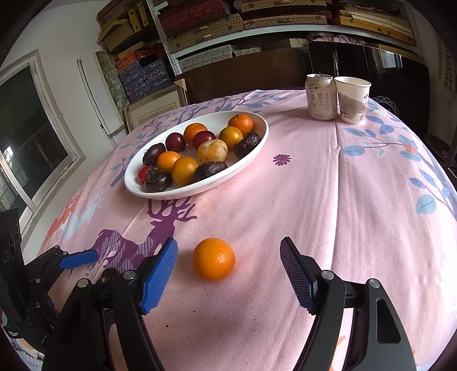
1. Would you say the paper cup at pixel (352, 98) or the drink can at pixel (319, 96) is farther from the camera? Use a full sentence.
Between the drink can at pixel (319, 96) and the paper cup at pixel (352, 98), the one that lies farther from the camera is the drink can.
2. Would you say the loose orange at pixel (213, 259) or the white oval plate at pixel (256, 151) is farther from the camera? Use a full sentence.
Between the white oval plate at pixel (256, 151) and the loose orange at pixel (213, 259), the one that lies farther from the camera is the white oval plate.
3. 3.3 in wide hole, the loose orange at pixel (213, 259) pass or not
Yes.
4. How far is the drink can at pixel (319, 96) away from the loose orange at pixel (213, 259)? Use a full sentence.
Taking depth into account, the drink can at pixel (319, 96) and the loose orange at pixel (213, 259) are 0.320 m apart.
